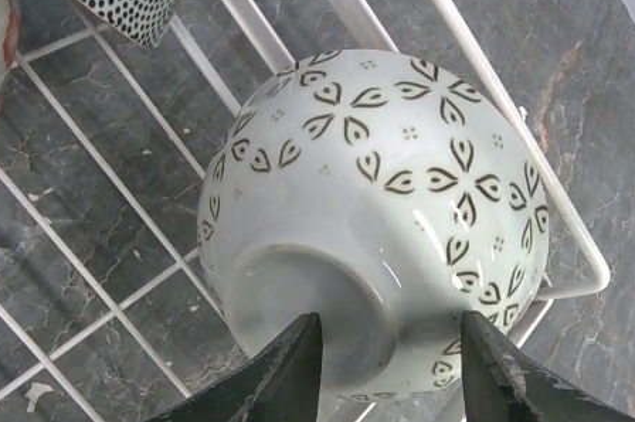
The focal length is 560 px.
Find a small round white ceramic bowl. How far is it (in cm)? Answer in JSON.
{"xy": [372, 197], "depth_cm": 13.6}
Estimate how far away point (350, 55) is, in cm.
15.9
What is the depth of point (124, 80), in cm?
24.1
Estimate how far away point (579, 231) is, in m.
0.170
